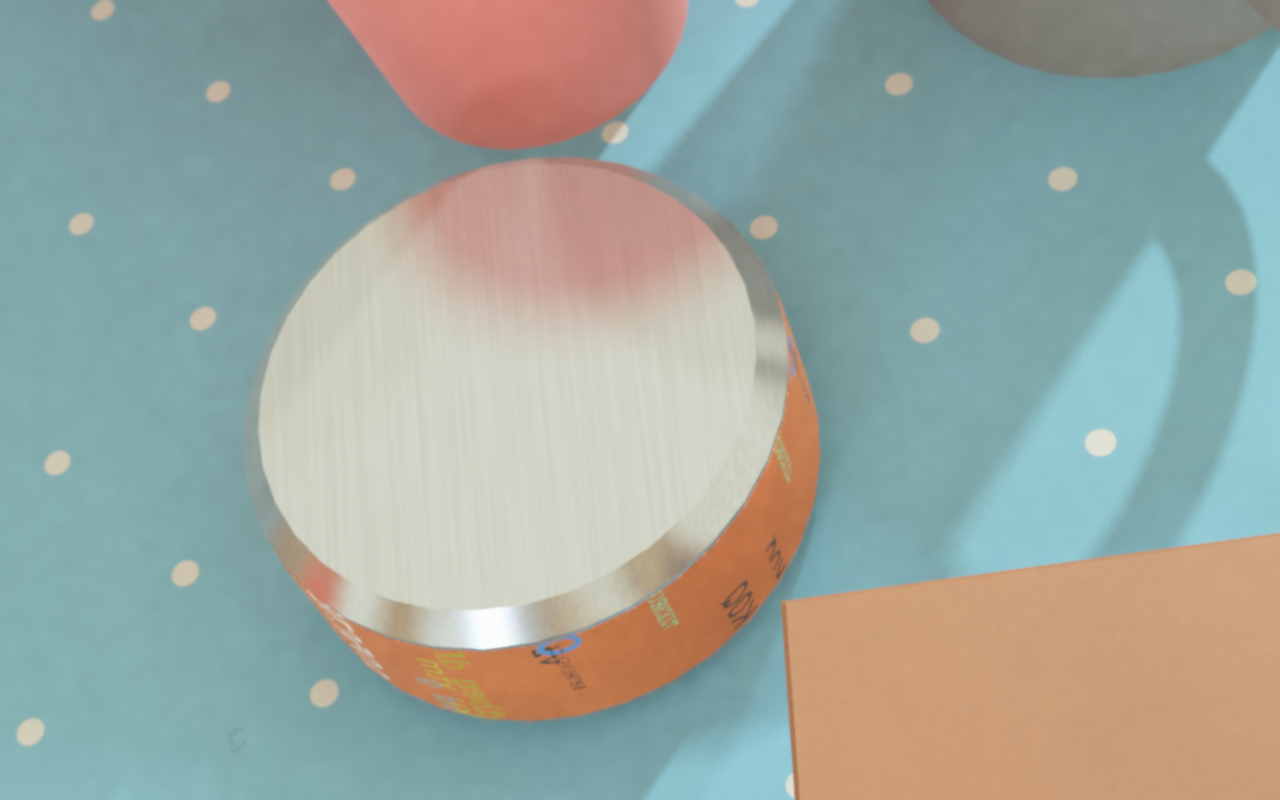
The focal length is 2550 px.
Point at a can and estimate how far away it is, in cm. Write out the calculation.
Location: (535, 439)
Opposite edges: (281, 560), (787, 324)
Span in the image = sqrt((787 - 281)^2 + (560 - 324)^2) = 558 px
Actual span ≈ 8.2 cm
Distance = focal length * actual span / span in the image = 2550 * 8.2 / 558 = 37.5 cm
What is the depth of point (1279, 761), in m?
0.309
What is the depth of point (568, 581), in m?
0.360
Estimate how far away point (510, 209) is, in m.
0.395
